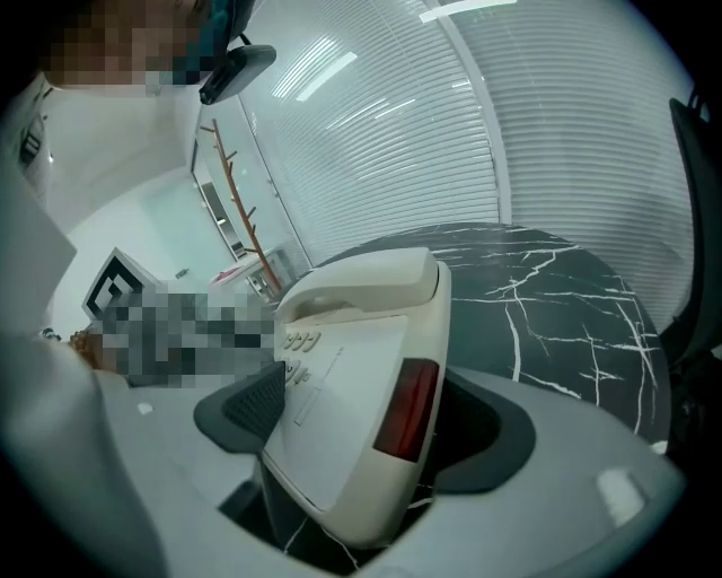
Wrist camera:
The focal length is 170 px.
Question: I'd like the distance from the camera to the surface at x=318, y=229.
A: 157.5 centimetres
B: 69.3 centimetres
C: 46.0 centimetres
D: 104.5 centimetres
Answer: D: 104.5 centimetres

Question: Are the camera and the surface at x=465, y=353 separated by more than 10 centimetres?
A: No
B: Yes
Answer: B: Yes

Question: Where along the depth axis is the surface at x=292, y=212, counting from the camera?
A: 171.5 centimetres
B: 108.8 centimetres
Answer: B: 108.8 centimetres

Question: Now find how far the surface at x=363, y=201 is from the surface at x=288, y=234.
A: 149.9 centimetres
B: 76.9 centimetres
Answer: B: 76.9 centimetres

